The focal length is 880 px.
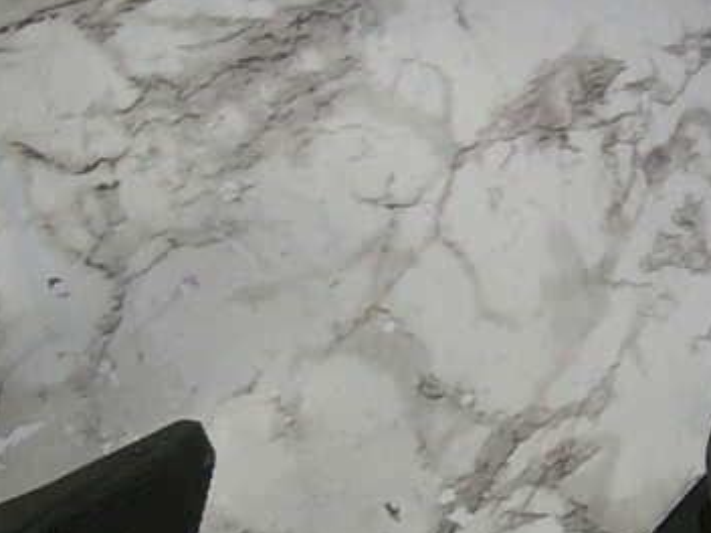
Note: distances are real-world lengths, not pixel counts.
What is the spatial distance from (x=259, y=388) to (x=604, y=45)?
0.248 metres

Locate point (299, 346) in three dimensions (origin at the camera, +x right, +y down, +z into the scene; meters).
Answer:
(-0.017, 0.027, 0.294)

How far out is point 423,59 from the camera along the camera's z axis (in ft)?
1.125

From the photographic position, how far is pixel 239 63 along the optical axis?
0.967 ft

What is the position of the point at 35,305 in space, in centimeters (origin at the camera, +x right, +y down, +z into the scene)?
(-8.3, 1.1, 24.8)

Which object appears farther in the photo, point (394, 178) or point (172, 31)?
point (394, 178)

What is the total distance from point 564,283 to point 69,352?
0.210 metres

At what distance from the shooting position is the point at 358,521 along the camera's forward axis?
0.978ft

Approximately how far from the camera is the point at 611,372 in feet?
1.273

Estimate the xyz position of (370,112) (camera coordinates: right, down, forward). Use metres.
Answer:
(0.007, -0.055, 0.324)

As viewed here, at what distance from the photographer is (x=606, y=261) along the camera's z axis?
15.61 inches

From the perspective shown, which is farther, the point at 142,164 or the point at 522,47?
the point at 522,47

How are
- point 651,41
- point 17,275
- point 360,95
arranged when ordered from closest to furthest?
point 17,275
point 360,95
point 651,41

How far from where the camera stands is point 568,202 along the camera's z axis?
15.17 inches

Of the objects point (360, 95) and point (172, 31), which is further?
point (360, 95)

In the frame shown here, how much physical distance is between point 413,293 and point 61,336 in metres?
0.125

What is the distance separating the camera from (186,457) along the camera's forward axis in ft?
0.465

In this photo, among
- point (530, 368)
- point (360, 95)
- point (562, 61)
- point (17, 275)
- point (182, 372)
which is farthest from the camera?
point (562, 61)

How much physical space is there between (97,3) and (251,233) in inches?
3.08

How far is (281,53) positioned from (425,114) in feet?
0.207

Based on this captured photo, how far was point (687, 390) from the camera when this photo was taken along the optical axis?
424 millimetres

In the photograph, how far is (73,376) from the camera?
25.1 centimetres

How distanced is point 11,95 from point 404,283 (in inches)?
5.50
